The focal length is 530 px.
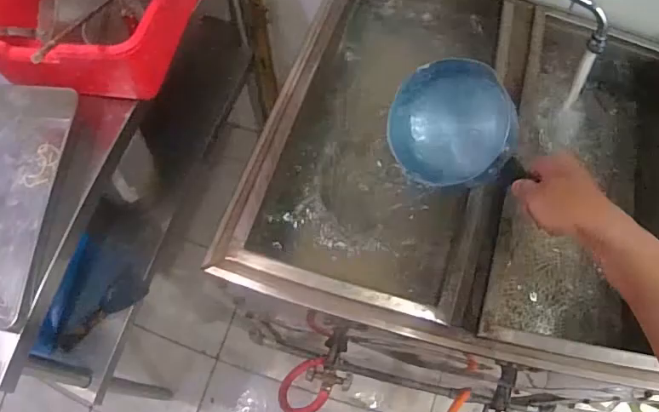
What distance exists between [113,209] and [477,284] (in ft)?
2.203

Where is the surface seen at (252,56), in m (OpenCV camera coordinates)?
(-0.176, -0.337, 1.148)

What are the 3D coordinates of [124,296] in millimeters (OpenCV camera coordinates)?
(-384, 180, 931)

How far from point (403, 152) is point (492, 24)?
359 millimetres

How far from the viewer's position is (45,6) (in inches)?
27.11

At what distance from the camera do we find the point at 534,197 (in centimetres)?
47.3

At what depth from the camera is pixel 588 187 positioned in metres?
0.442

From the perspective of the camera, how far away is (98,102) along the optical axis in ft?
2.291

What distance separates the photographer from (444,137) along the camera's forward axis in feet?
2.256

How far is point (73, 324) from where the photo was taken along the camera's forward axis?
0.899 metres

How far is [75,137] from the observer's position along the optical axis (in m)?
0.667

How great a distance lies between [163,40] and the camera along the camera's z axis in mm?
685

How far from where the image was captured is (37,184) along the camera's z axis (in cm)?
68.4

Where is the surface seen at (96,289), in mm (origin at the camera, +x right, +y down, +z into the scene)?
(-436, 168, 916)

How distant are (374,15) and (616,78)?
459mm
